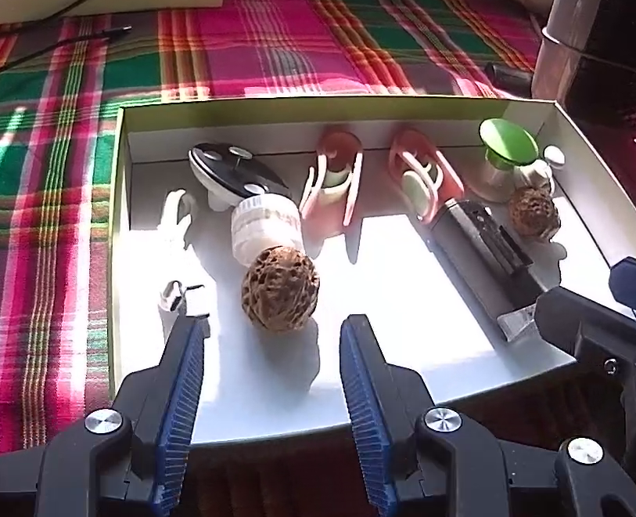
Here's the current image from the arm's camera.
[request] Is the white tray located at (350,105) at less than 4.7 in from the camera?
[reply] No
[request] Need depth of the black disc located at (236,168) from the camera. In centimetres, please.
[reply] 20 cm
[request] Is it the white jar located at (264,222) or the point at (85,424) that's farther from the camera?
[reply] The white jar located at (264,222)
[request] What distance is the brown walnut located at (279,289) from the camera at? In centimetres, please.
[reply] 16 cm
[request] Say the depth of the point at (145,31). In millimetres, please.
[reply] 297 mm
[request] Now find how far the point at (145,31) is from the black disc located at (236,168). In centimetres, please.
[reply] 18 cm
